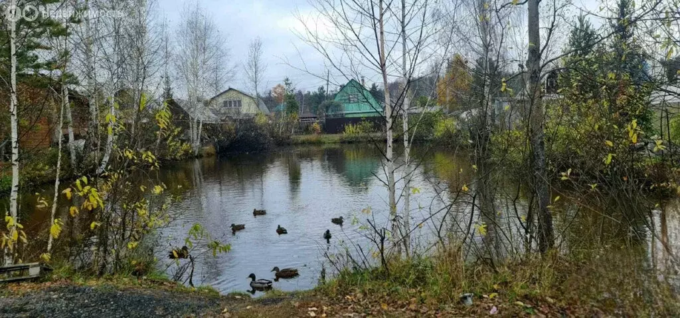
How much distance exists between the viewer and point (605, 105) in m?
6.48

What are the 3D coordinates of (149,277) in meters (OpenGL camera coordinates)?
(-2.92, -1.82, -6.94)

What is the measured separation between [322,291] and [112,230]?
3549 mm

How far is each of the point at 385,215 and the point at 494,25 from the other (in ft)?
18.7

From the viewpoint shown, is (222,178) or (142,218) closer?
(142,218)

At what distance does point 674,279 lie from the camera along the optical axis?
514 centimetres

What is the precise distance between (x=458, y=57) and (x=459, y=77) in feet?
3.44

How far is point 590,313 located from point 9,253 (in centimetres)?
758

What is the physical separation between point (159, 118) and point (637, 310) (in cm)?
595

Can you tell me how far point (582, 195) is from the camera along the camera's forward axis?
5.63m

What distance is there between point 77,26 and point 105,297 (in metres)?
13.4

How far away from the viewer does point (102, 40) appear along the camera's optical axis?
1535cm

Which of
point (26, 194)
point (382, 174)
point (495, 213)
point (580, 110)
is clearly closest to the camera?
point (495, 213)

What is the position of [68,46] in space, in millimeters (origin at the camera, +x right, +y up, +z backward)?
(-7483, 3105, -12484)

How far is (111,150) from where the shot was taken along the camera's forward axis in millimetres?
7363

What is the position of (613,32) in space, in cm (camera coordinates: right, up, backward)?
(299, 138, -495)

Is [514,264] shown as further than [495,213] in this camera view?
No

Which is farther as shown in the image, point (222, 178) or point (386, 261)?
point (222, 178)

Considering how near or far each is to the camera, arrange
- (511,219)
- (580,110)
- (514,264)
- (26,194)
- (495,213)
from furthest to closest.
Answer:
(26,194) → (511,219) → (580,110) → (495,213) → (514,264)

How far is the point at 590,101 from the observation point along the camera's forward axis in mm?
7801

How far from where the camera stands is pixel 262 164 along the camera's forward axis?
89.8ft

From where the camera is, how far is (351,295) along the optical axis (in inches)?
202

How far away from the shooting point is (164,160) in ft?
94.8
